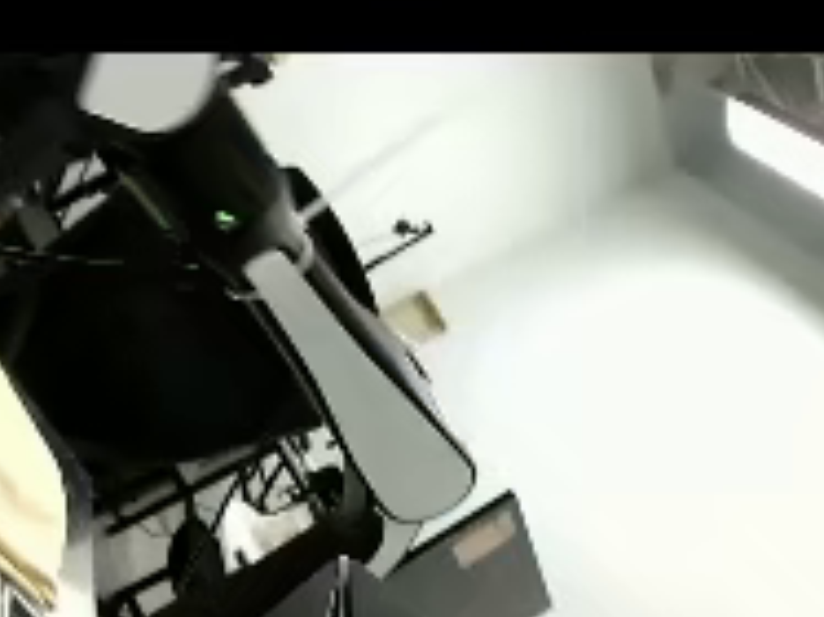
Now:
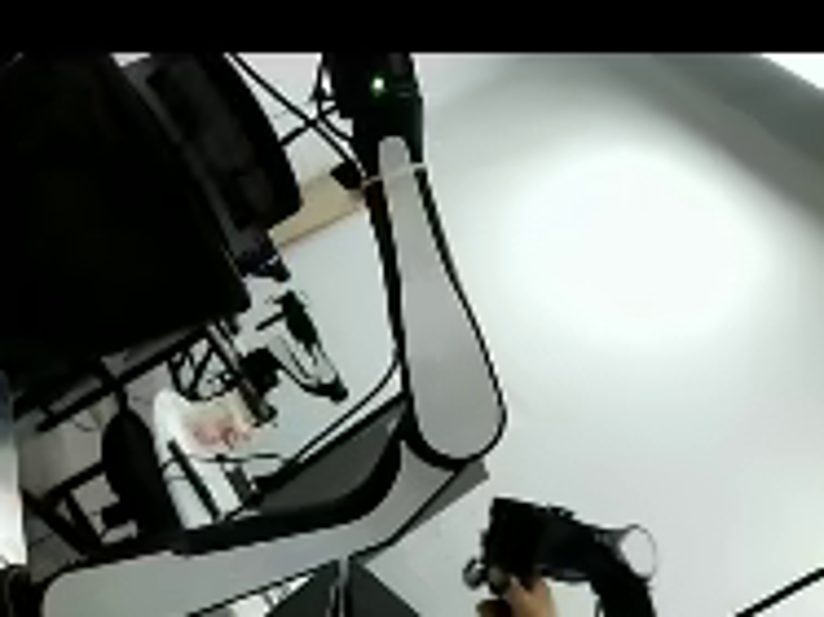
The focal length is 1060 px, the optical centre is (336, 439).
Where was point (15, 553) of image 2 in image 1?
out of view
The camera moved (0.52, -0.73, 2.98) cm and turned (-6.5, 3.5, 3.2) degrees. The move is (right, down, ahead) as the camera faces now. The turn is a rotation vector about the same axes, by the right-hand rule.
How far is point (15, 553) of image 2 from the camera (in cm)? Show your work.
In image 1: out of view, so can't triangulate
Estimated depth ≈ 96.4 cm
